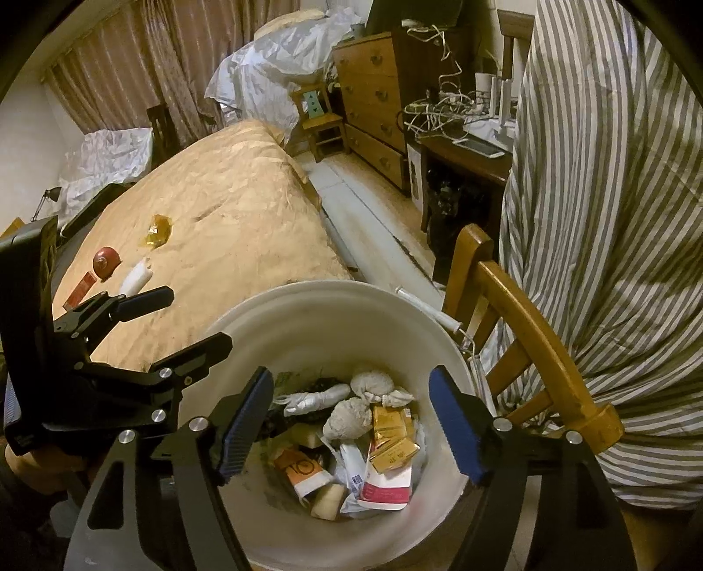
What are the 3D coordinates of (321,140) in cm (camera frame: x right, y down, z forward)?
(-22.7, -117.5, 174.7)

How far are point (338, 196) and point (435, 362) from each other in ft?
4.418

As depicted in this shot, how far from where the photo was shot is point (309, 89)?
5.009ft

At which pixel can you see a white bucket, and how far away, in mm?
[308,325], 284 mm

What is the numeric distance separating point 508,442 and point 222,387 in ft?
0.887

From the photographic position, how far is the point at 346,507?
0.862 ft

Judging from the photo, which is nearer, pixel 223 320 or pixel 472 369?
pixel 472 369

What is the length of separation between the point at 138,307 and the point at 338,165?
1751 millimetres

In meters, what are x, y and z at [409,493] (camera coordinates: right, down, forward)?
(0.064, 0.216, 0.239)

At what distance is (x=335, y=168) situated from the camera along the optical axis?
64.80 inches

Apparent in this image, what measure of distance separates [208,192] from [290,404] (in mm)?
537

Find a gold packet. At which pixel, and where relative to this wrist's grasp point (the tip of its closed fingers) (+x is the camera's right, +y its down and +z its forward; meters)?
[393, 434], offset (0.049, 0.124, 0.160)

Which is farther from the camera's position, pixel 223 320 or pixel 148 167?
pixel 148 167

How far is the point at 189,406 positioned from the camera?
8.48 inches

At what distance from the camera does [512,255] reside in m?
0.533

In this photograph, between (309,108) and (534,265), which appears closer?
(534,265)

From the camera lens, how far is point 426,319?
0.220 m

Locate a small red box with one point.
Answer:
[79, 289]

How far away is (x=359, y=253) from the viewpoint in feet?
3.645

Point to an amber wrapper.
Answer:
(159,231)

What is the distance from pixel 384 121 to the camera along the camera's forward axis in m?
1.109

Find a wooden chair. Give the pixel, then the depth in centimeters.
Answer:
[527,325], 21.9 centimeters
